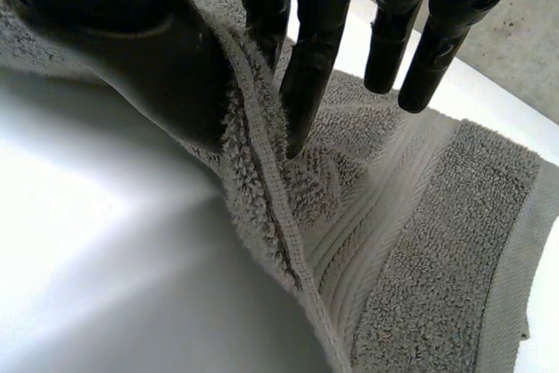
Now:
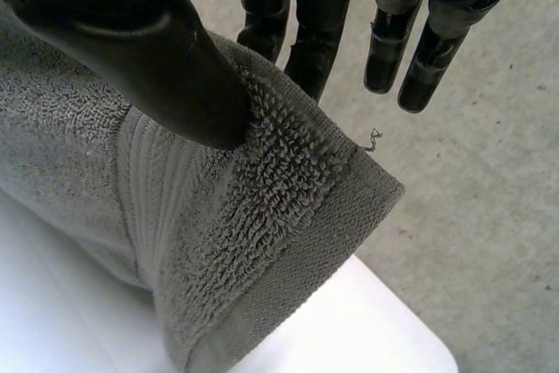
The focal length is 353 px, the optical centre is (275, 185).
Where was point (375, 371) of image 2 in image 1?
out of view
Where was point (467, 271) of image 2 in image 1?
out of view
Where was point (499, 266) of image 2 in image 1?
out of view
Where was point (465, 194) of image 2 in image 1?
out of view
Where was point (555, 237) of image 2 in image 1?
out of view
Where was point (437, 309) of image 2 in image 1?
out of view
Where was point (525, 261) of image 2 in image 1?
out of view
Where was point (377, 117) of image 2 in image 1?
out of view
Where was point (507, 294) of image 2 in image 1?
out of view
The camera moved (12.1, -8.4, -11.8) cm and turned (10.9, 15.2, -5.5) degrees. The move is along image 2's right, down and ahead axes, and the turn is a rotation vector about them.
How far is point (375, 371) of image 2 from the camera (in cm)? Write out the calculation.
Same point in image 1: out of view, so can't triangulate
Estimated depth ≈ 50.3 cm
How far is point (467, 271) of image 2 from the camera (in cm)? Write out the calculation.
Same point in image 1: out of view, so can't triangulate
Estimated depth ≈ 65.6 cm
